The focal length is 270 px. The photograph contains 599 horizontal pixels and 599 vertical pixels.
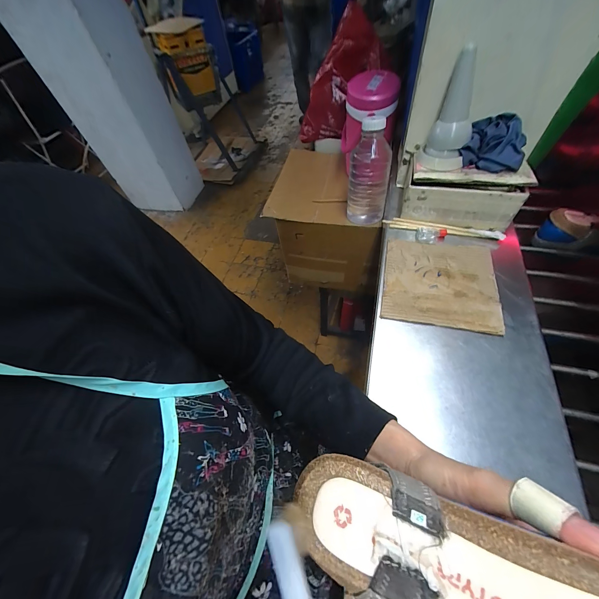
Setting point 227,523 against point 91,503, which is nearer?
point 91,503

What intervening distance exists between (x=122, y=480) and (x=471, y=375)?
0.399 metres

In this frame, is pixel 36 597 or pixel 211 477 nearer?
pixel 36 597

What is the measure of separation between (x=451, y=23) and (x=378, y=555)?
653 mm

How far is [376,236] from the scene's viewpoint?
701 millimetres

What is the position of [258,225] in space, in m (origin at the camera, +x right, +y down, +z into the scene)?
(-0.270, -0.488, 1.773)

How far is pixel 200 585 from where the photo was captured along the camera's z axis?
14.9 centimetres

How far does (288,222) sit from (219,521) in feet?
2.184

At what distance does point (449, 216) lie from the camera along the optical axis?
0.520 meters

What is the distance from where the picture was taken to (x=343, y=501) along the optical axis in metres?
0.158

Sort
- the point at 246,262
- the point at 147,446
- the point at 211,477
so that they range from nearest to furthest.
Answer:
the point at 147,446 < the point at 211,477 < the point at 246,262

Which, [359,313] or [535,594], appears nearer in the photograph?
[535,594]

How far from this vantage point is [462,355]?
38.4cm

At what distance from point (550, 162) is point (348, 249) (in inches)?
19.87

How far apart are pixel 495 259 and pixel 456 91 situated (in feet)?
0.976

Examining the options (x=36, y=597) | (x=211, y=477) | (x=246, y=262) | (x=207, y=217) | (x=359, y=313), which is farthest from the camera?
(x=207, y=217)

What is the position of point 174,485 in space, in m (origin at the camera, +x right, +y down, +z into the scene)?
(-0.068, 0.102, 0.147)

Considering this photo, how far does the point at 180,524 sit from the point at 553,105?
30.02 inches

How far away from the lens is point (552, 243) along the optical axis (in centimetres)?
53.1

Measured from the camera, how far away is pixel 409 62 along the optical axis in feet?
2.929

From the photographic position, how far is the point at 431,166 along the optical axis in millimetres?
487

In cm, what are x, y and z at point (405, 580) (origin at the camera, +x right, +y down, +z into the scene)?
(5.2, 13.9, 13.3)

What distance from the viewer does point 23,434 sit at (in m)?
0.107
